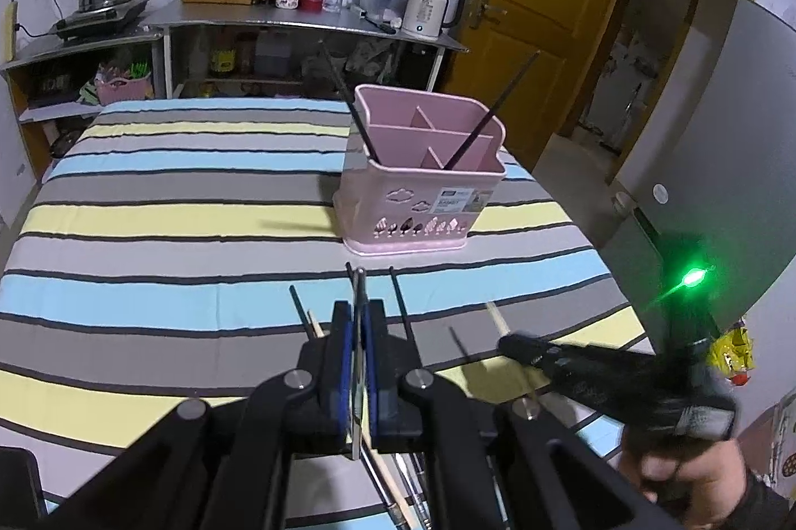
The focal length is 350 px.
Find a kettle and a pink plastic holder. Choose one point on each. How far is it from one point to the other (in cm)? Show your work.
Kettle: pixel (428, 4), depth ~ 102.6 cm
Pink plastic holder: pixel (399, 204), depth ~ 30.9 cm
Gap across the image ~ 77.7 cm
Depth gap = 102.6 - 30.9 = 71.7 cm
Distance = sqrt(gap across the image**2 + depth gap**2) = sqrt(77.7**2 + 71.7**2) = 105.7 cm
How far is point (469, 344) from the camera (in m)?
0.286
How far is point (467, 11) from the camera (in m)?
1.195
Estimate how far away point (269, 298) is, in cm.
28.4
